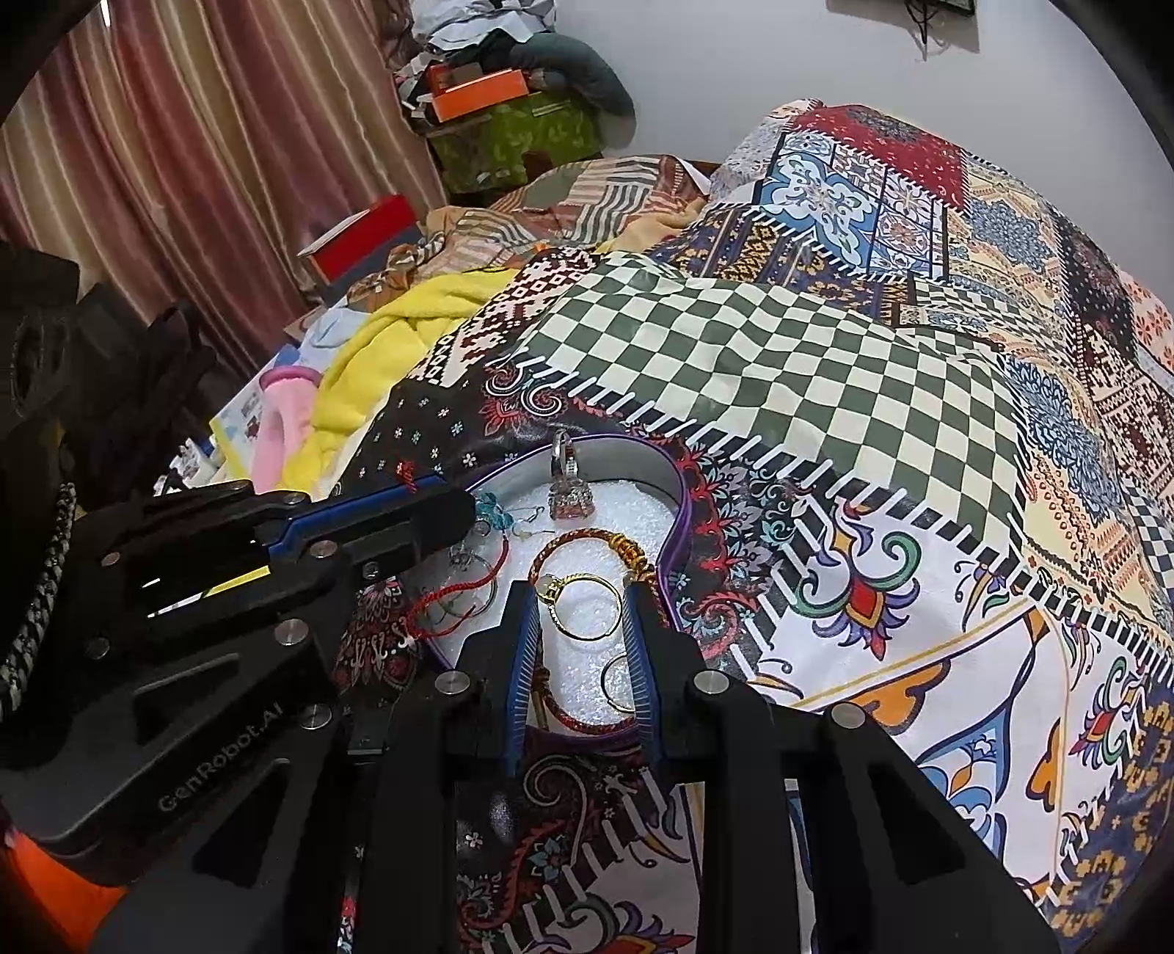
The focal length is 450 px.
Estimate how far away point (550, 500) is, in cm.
15.4
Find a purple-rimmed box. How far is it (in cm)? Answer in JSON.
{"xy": [683, 507], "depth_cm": 13.6}
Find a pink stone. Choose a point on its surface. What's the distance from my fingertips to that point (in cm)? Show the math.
Where the fingertips would meet: pixel (576, 610), depth ≈ 12.9 cm
Pink stone: pixel (569, 500), depth ≈ 15.0 cm
Forward = object depth − fingertip depth = 15.0 − 12.9 = 2.1 cm
Right of the fingertips ≈ -0.2 cm
Down from the fingertips ≈ -3.2 cm
Total distance = √(forward² + right² + down²) = √(2.1² + (-0.2)² + (-3.2)²) = 3.8 cm
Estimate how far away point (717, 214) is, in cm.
35.2
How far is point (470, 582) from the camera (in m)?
0.147
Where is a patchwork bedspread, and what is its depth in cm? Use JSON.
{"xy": [771, 353], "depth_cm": 18.6}
